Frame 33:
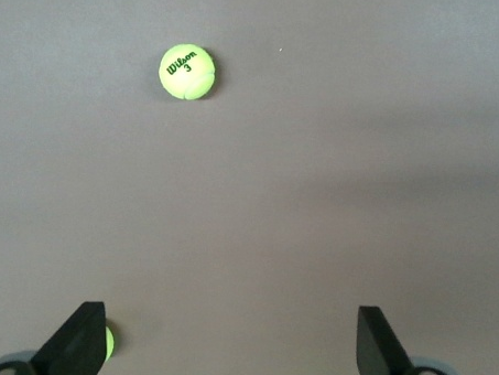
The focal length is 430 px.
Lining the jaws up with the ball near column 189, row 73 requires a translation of 0.075 m left and 0.145 m up.
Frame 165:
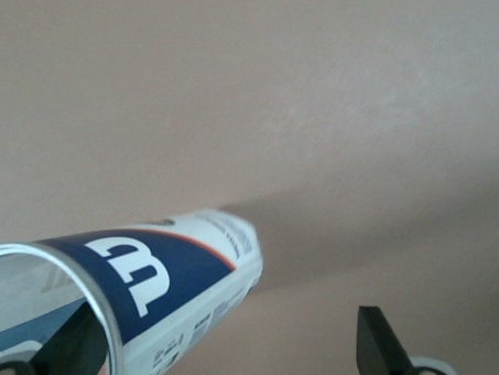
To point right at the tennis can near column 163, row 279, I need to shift 0.025 m left and 0.021 m up.
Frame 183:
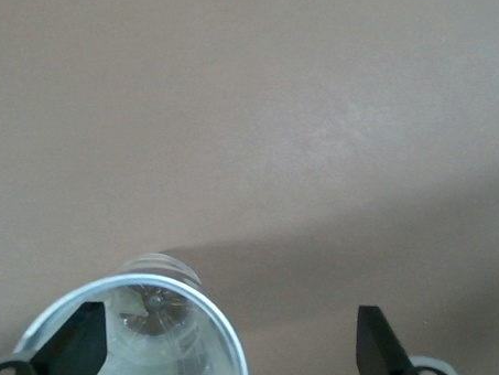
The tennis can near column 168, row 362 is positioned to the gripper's left.
